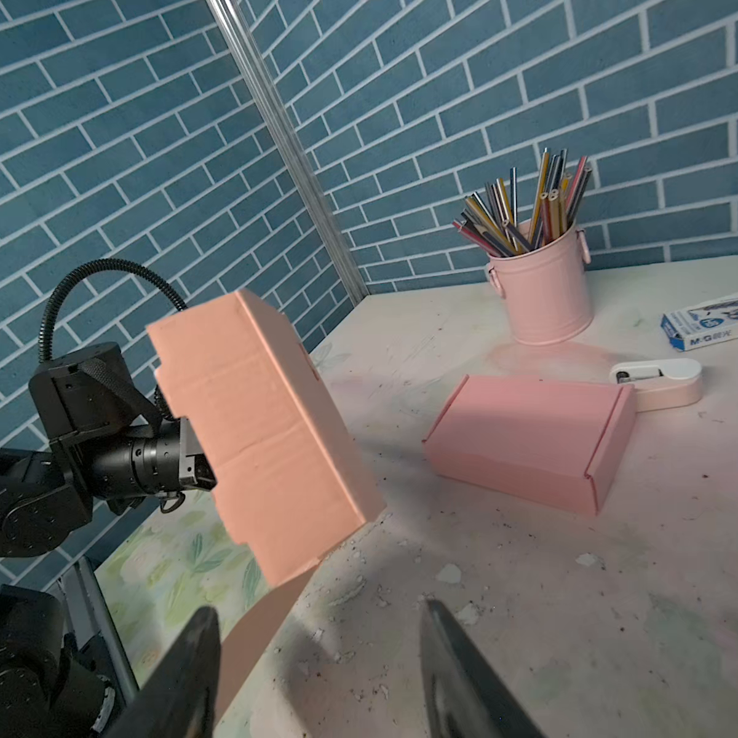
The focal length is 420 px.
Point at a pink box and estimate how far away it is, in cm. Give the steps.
Pixel: (531, 439)
Endpoints: (511, 494), (543, 380)
Size in pixels = sqrt((543 - 511)**2 + (494 - 380)**2) = 118 px
True size ~ 10.9 cm
Distance = focal length * true size / size in pixels = 420 * 10.9 / 118 = 38.8 cm
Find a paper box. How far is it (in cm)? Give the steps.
Pixel: (297, 495)
Endpoints: (200, 305), (325, 555)
Size in pixels = sqrt((325 - 200)**2 + (555 - 305)**2) = 280 px
True size ~ 8.8 cm
Distance = focal length * true size / size in pixels = 420 * 8.8 / 280 = 13.2 cm
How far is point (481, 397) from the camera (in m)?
0.432
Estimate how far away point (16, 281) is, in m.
0.604
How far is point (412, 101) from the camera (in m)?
0.636
